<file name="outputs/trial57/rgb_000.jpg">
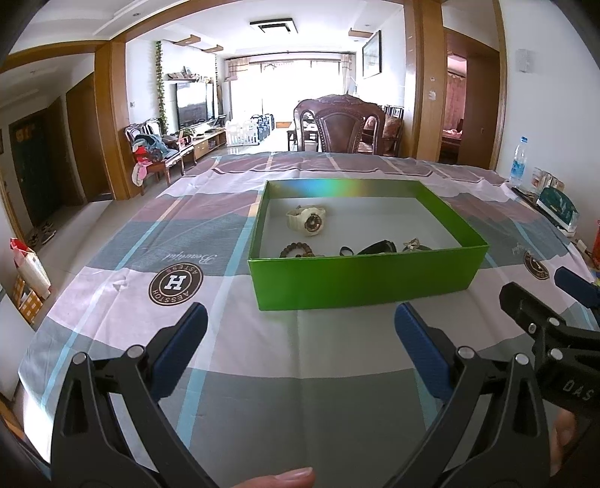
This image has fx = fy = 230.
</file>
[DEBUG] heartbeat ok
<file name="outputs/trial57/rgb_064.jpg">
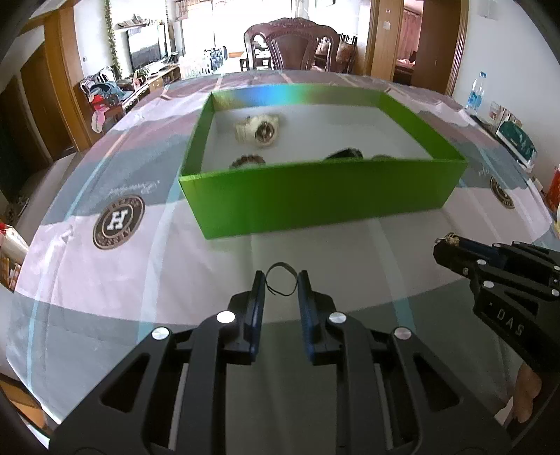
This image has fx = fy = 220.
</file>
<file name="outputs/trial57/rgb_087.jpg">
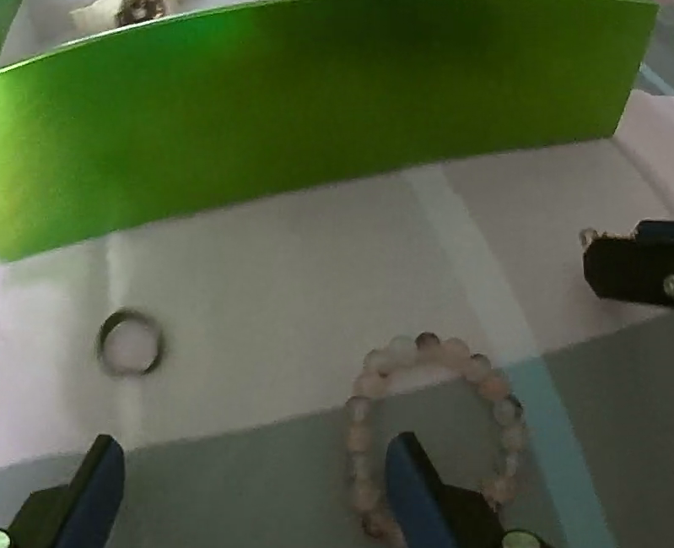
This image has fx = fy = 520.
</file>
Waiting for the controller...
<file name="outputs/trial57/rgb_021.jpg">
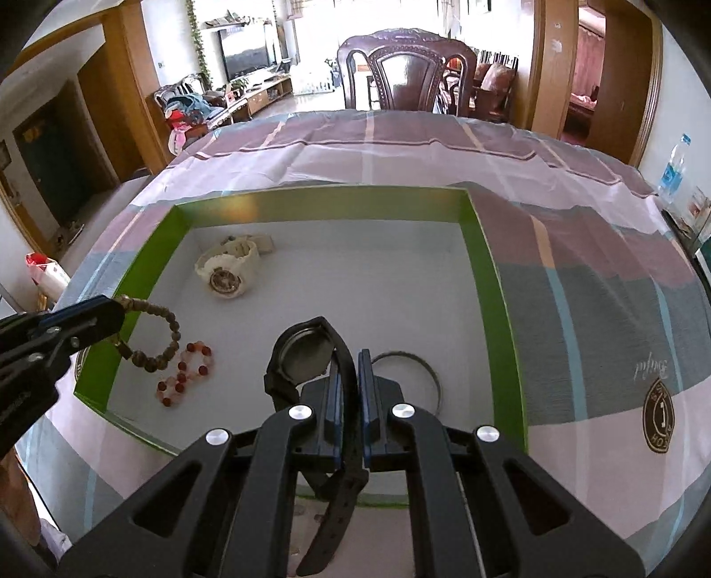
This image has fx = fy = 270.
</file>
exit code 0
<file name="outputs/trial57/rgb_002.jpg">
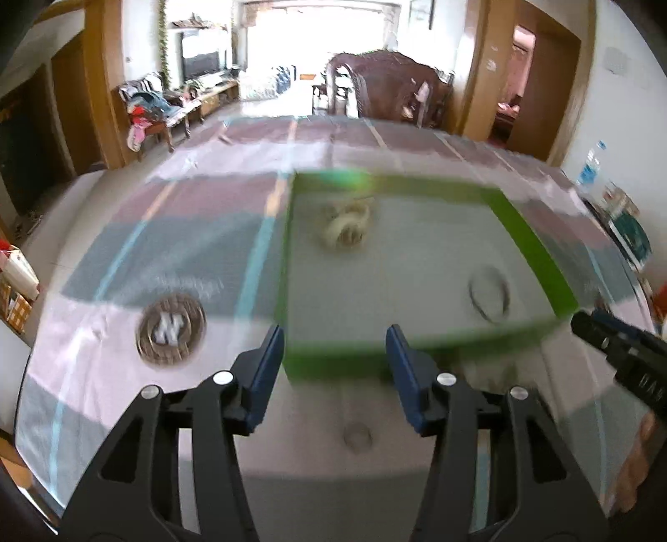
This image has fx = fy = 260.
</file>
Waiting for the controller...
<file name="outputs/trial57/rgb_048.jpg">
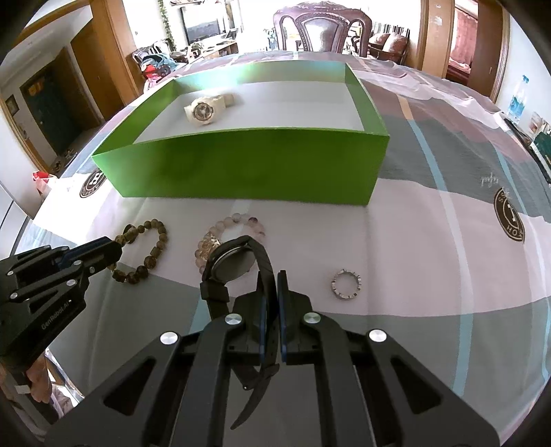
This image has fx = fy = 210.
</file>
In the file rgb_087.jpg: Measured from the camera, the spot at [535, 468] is 13 centimetres away.
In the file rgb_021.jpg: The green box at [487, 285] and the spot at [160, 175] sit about 66 centimetres from each other.
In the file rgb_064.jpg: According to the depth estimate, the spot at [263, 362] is 13 centimetres from the camera.
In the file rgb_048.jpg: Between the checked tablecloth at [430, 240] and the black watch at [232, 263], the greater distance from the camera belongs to the checked tablecloth.
